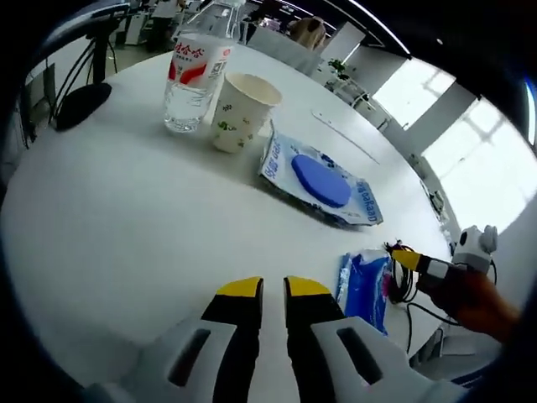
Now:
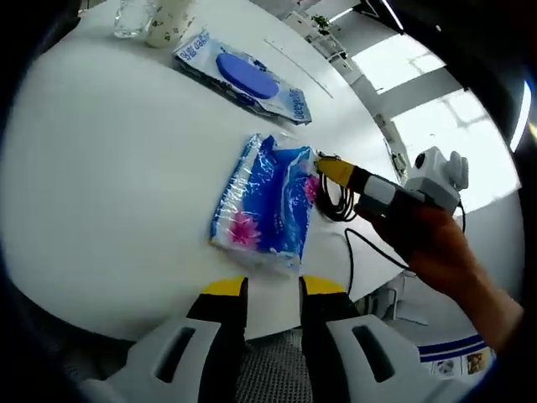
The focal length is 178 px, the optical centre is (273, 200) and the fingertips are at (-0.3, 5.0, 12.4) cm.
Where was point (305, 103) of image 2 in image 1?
[375, 201]
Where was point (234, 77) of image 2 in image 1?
[315, 189]
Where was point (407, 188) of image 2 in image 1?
[455, 263]
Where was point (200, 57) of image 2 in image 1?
[280, 167]
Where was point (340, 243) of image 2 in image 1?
[402, 315]
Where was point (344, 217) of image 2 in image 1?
[408, 297]
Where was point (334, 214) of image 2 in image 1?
[401, 298]
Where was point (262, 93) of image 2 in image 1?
[341, 202]
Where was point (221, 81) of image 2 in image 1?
[311, 203]
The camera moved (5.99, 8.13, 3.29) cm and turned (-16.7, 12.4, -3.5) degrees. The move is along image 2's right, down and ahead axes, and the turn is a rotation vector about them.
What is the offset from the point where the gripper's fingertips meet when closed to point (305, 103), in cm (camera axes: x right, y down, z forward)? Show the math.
In image 1: (375, 201)
Lens distortion: too large to triangulate
Depth ≈ 24.3 cm
Right of the camera ≈ 5.0 cm
Down from the camera ≈ -14.9 cm
Offset = (right, down, depth) − fingertips = (5.0, -14.9, 24.3) − (-0.3, 5.0, 12.4) = (5.3, -19.9, 11.9) cm
Between the fingers? no
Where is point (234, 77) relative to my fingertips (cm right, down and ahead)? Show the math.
In image 1: (315, 189)
Lens distortion: too large to triangulate
Depth ≈ 17.9 cm
Right of the camera ≈ -4.9 cm
Down from the camera ≈ -15.3 cm
Offset = (right, down, depth) − fingertips = (-4.9, -15.3, 17.9) − (-0.3, 5.0, 12.4) = (-4.6, -20.3, 5.5) cm
Between the fingers? no
